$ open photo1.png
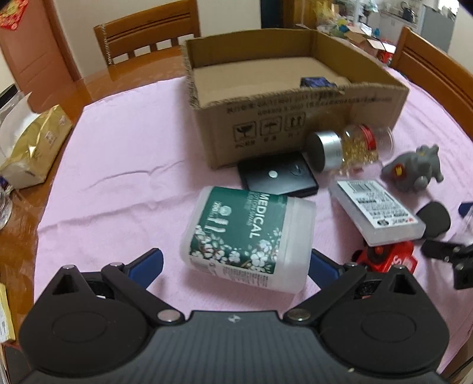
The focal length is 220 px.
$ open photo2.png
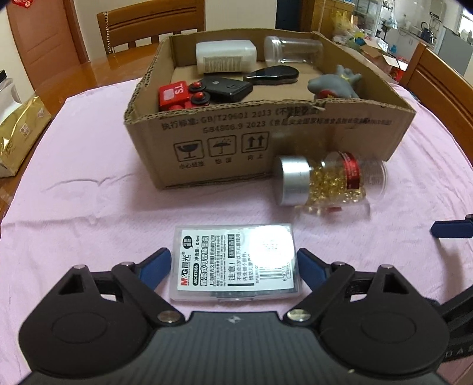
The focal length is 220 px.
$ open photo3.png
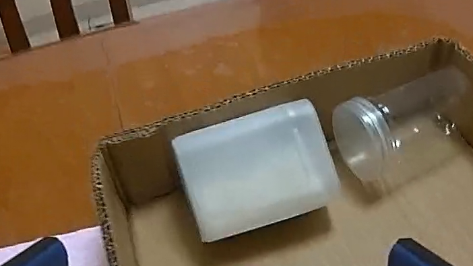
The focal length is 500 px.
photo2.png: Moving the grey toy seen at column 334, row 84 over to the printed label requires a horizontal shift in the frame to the left.
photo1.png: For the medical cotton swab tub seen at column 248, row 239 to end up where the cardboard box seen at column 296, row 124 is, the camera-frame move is 48 millimeters to the right, 94 millimeters up and 58 millimeters forward.
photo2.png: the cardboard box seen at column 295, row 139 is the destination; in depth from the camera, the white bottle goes closer
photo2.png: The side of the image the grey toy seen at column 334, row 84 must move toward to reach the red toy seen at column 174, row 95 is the left.
